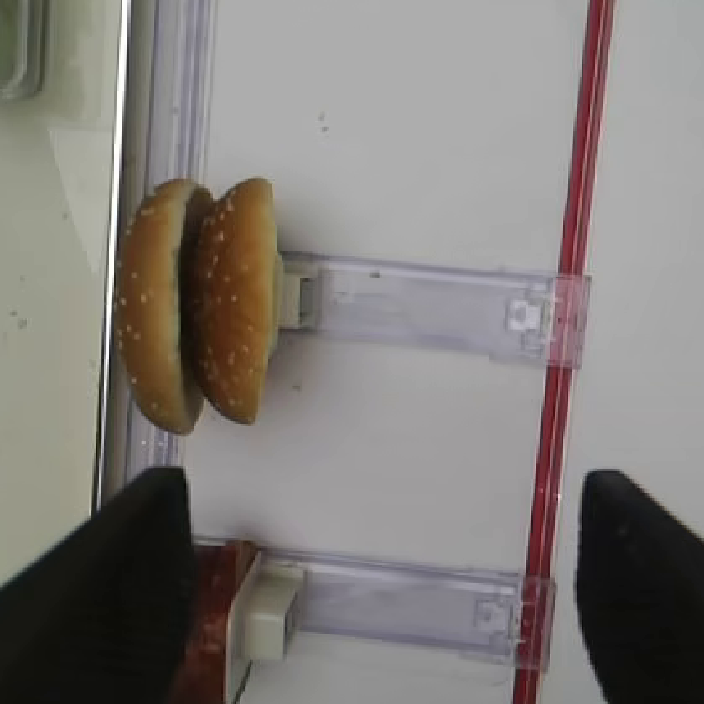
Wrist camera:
Query: Forward gap along the tool axis between gripper tips and the red strip in centimetres? Round it. Answer in JSON.
Result: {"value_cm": 18}
Query: How far to the left or right of where the gripper is pointing is the red strip in centimetres? Round it. Answer in JSON. Use signs: + is right.
Result: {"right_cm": 7}
Query: How much up-down offset separates the red strip from the TCP's approach line in the tool frame in centimetres? Round it. Answer in JSON. Positive means down.
Result: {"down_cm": 18}
